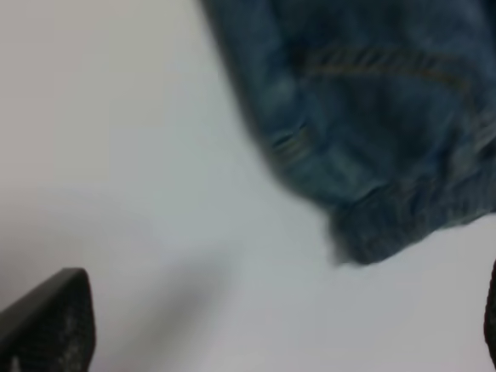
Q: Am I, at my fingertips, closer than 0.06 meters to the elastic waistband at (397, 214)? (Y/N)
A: N
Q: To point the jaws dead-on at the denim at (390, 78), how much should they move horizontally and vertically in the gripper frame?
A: right by 0.045 meters, up by 0.028 meters
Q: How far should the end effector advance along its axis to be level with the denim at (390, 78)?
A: 0.099 meters
